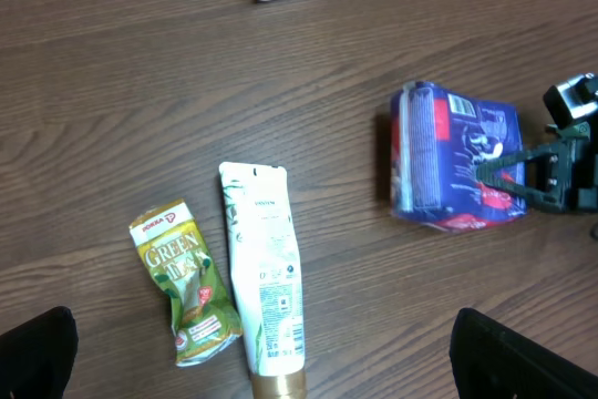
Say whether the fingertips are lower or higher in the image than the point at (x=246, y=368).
Higher.

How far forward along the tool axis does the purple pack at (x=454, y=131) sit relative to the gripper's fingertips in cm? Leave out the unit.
24.7

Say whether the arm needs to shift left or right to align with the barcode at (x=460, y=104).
right

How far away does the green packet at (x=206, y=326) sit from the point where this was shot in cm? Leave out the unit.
28.0

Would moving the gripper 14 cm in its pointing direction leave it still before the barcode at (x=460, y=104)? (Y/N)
Y.

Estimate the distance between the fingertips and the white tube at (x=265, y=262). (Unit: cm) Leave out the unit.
22.3

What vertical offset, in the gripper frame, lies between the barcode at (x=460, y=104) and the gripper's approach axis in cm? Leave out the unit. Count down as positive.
-0.7

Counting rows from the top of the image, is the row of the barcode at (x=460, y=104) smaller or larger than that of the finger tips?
Smaller.

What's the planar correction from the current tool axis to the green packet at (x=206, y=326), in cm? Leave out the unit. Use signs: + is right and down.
-4.0, 13.9

